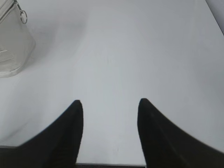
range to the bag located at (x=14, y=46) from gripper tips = 349 mm
